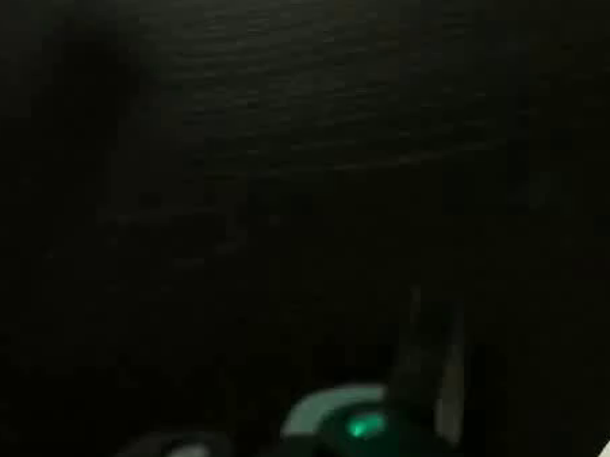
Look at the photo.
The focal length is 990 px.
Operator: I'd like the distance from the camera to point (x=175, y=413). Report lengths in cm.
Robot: Around 67.3cm.
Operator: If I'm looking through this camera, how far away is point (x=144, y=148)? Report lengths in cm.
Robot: About 63.3cm.
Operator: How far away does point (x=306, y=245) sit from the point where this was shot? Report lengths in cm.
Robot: 61.2cm from the camera.
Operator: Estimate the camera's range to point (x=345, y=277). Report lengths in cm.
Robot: Looks like 60.8cm.
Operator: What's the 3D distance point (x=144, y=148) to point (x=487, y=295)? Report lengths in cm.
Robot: The distance is about 22.5cm.
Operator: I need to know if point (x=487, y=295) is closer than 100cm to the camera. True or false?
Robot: true
